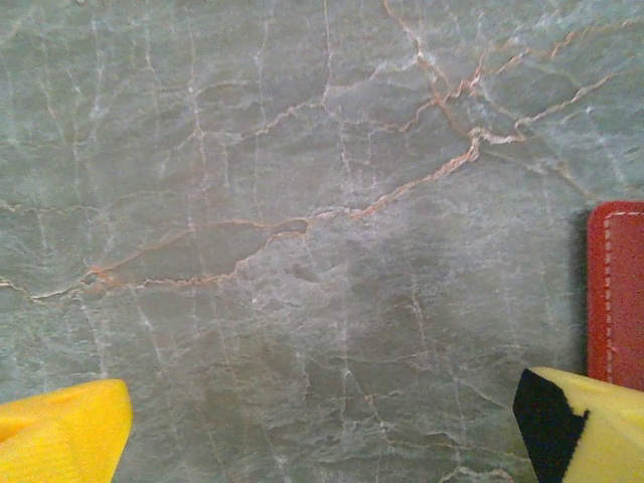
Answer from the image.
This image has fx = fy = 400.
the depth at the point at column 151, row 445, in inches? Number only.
4.8
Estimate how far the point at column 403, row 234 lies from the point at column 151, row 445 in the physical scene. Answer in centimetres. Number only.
10.0
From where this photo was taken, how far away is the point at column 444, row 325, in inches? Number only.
4.3
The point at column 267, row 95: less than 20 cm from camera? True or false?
True
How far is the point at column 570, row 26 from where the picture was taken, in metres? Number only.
0.109
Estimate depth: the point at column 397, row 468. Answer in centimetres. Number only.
10.7
